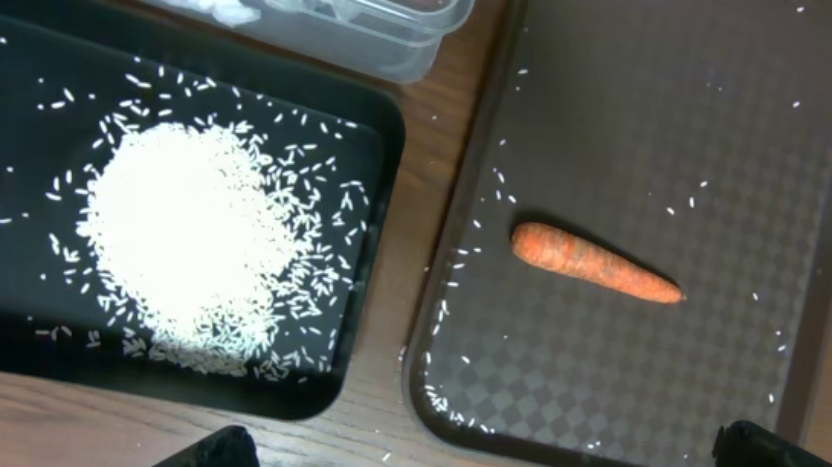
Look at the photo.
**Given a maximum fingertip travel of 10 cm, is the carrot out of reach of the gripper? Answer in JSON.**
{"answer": true}

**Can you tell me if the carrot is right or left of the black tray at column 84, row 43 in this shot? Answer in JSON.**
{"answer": "right"}

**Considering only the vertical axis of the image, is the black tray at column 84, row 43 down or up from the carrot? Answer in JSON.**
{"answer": "up"}

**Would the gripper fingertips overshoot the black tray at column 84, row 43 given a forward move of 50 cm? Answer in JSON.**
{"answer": true}

